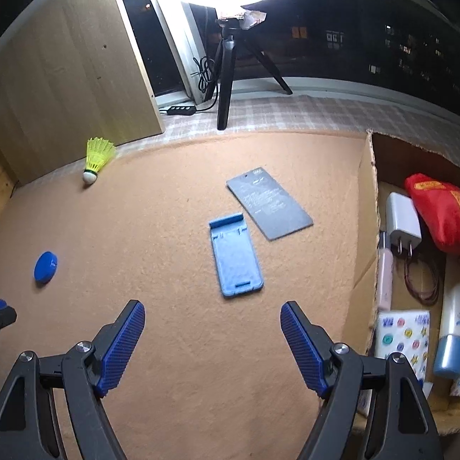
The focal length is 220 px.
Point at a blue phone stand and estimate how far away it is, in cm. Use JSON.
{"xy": [235, 257], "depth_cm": 19.6}
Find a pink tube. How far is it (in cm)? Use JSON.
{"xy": [384, 280], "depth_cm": 13.0}
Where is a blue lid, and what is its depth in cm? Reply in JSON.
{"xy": [46, 266], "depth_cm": 24.8}
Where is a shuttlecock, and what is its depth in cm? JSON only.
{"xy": [97, 159], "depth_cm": 32.3}
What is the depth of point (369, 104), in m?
0.288
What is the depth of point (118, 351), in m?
0.076
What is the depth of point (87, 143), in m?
0.317
